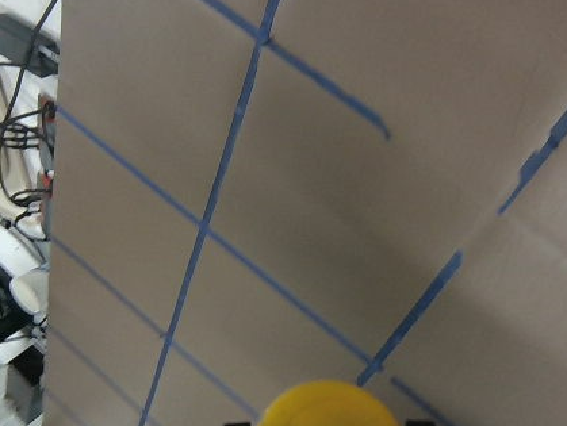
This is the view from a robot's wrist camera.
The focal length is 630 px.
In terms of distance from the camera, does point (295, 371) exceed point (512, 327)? yes
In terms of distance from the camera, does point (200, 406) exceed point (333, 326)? yes
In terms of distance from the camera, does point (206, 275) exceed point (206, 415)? no
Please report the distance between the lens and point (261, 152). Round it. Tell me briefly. Somewhere near 59 cm.
